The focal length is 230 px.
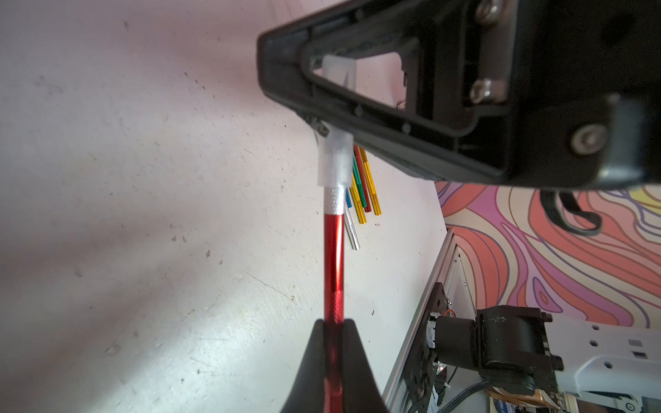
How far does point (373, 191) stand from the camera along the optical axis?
0.971 ft

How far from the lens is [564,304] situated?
51.4 cm

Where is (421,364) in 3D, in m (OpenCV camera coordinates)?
(0.122, 0.206, 0.315)

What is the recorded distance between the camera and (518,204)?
0.50 m

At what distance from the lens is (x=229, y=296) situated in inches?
5.73

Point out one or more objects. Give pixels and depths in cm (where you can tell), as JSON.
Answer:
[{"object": "red carving knife", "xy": [334, 257], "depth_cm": 7.6}, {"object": "translucent whitish protective cap", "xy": [336, 160]}]

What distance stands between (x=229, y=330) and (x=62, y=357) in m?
0.07

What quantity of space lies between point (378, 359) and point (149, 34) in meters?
0.33

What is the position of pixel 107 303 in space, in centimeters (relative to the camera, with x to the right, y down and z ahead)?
(-10.1, 4.3, 10.4)

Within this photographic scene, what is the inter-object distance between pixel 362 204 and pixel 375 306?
112mm

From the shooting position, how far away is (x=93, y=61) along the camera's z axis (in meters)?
0.11

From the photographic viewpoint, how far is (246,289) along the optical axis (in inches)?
6.10

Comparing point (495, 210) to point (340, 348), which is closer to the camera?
point (340, 348)

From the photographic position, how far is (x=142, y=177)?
0.397 feet

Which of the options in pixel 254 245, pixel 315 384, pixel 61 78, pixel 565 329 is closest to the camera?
pixel 315 384

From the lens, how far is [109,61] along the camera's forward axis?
11.8 cm

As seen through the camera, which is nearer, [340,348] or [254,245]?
[340,348]

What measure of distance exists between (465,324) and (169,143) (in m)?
0.40
